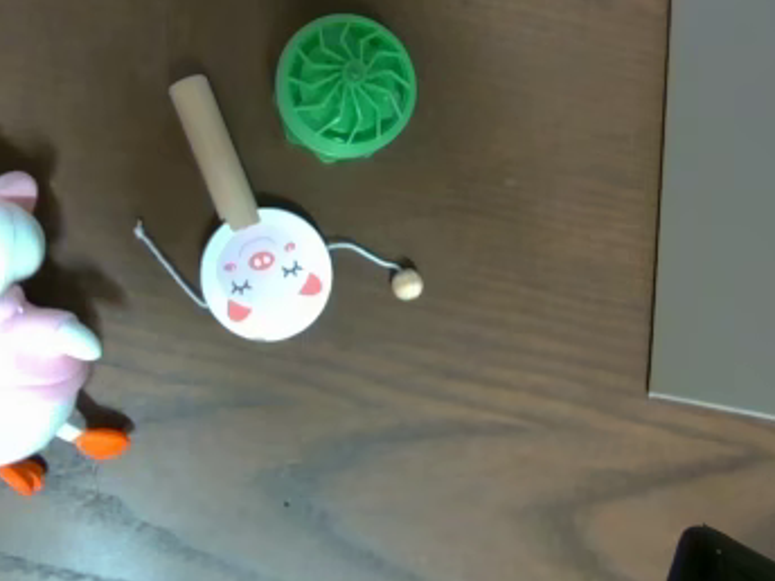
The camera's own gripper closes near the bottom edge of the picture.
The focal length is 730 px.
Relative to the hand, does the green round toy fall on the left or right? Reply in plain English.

I'd say right.

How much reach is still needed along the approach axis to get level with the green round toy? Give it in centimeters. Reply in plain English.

Approximately 20.1 centimeters.

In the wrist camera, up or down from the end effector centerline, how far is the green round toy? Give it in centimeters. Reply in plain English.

Offset is 3.4 centimeters up.

